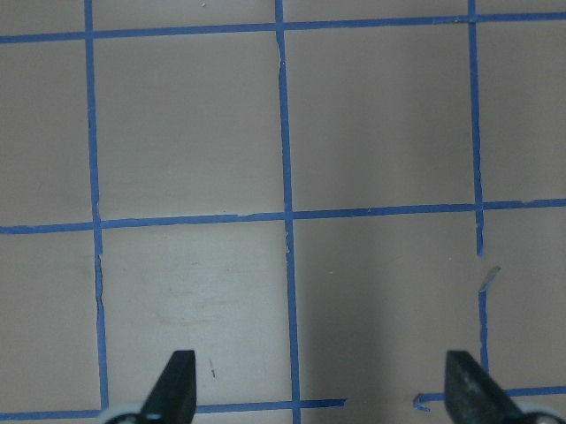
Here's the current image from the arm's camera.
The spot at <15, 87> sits fifty-one centimetres from the camera.
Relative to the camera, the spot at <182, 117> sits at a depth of fifty-one centimetres.
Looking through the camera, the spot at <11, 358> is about fifty-one centimetres away.
